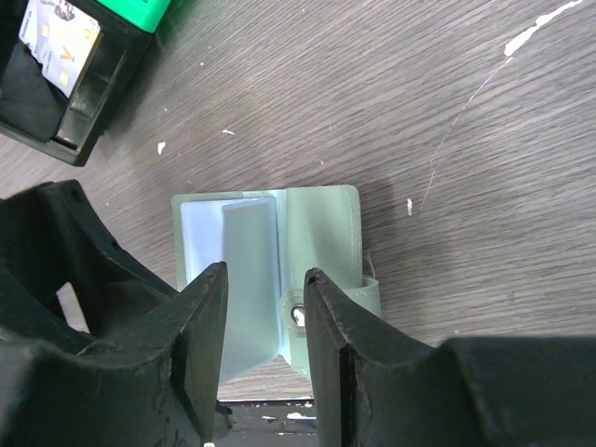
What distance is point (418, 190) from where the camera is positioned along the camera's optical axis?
20.3 cm

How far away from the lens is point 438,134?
0.641 ft

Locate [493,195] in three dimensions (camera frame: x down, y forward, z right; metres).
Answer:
(-0.013, 0.187, 0.088)

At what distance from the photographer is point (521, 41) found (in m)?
0.175

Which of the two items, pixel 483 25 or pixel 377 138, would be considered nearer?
pixel 483 25

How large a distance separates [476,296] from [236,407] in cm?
18.2

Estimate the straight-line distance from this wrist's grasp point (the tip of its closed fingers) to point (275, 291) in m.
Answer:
0.066

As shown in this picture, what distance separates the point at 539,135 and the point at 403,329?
0.362 feet

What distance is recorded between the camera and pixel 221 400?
289 millimetres

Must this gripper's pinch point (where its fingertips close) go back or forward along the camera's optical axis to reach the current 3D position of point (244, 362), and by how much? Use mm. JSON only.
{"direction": "forward", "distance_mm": 59}

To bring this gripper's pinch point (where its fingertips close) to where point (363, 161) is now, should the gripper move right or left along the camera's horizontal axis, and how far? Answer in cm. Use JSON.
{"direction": "right", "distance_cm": 4.7}

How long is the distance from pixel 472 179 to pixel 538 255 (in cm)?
4.3

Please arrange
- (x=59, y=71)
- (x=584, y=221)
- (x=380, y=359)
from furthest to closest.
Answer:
(x=59, y=71) → (x=584, y=221) → (x=380, y=359)

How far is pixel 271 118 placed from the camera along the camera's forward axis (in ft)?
0.790

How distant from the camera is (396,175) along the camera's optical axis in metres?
0.208

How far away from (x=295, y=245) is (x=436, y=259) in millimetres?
69

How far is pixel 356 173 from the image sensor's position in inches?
8.59

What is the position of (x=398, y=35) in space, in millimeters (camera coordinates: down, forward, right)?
(-92, 200, 49)

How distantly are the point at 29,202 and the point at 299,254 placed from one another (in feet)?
0.416

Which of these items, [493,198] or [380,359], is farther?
[493,198]

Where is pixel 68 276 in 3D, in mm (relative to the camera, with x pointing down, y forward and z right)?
(26, 189, -113)

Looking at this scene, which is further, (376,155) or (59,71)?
(59,71)

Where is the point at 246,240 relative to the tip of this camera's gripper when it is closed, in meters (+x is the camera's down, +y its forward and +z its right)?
(-0.011, 0.058, -0.014)

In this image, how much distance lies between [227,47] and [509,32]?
0.157 m

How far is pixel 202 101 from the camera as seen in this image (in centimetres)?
26.6

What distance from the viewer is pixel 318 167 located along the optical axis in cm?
22.9

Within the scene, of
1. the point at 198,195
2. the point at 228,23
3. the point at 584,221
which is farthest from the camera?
the point at 198,195
